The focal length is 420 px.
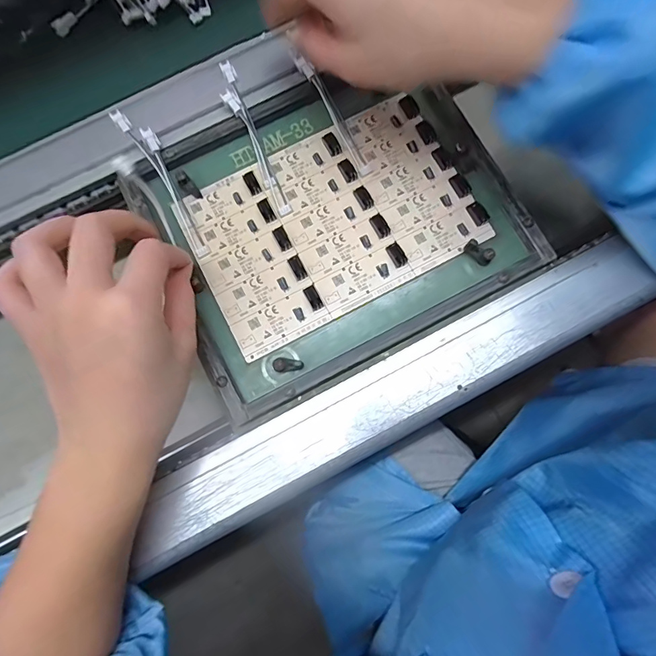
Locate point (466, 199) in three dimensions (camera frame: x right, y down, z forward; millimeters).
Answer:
(99, -92, 302)

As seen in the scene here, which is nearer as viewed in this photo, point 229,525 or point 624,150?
point 624,150

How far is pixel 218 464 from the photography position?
26.6 centimetres

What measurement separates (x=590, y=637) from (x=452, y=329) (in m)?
0.174

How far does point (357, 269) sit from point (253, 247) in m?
0.076

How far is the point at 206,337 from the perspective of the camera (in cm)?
28.0

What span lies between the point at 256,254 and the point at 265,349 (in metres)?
0.068

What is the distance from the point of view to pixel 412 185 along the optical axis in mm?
306

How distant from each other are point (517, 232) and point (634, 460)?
16.4 cm

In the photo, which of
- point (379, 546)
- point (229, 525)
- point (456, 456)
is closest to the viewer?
point (229, 525)

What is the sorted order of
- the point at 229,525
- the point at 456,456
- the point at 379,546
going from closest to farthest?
1. the point at 229,525
2. the point at 379,546
3. the point at 456,456

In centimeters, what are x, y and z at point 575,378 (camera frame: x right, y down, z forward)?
(34.1, 7.0, 58.0)

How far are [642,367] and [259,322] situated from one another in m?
0.524

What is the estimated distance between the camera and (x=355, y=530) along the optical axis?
0.463 metres

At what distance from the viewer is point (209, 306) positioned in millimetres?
293

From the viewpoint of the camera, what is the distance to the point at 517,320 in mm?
278

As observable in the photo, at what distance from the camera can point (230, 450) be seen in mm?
270

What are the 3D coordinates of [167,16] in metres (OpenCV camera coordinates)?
(-0.124, -0.241, 0.326)

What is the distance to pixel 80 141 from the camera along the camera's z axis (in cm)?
30.9

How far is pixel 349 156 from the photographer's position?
1.011 feet

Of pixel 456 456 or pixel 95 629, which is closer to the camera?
pixel 95 629

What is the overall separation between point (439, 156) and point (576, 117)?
11.2 cm

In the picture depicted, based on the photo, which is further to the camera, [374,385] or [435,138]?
[435,138]
